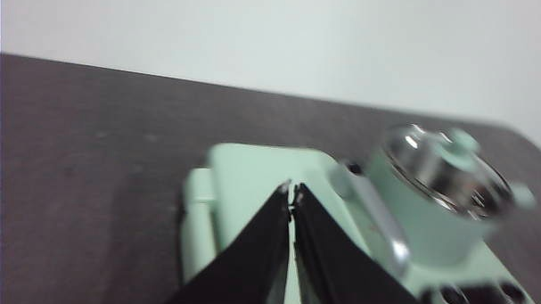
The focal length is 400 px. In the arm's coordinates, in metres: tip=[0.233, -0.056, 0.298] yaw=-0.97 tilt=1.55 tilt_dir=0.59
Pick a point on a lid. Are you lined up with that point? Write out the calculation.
Lid: pixel (440, 164)
Where the gripper would land, going straight down: below the picture
Gap right in the picture: about 0.210 m
Gap up in the picture: about 0.301 m
Picture right, in the arm's axes = (cos(yaw), sin(yaw)) = (cos(-0.97), sin(-0.97)) = (0.565, -0.825)
Picture up, in the arm's axes = (-sin(yaw), cos(yaw)) = (0.825, 0.565)
Move = gap right * picture right + gap up * picture up = 0.210 * (0.565, -0.825) + 0.301 * (0.825, 0.565) = (0.367, -0.003) m
New position = tip + move = (0.233, -0.056) + (0.367, -0.003) = (0.600, -0.059) m
Length of the move = sqrt(0.367^2 + (-0.003)^2) = 0.367 m
Lined up (within 0.02 m)? 0.367 >= 0.02, so no
